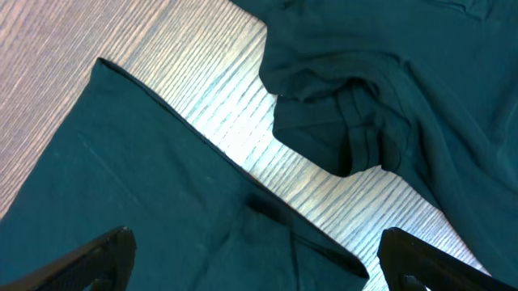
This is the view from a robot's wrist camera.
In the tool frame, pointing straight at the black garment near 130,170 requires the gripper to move down.
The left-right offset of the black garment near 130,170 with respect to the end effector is 5.0 in to the left.
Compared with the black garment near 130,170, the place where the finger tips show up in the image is lower.
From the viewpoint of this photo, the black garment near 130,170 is 10.3 in away.
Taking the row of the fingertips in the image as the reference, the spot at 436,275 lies below it.
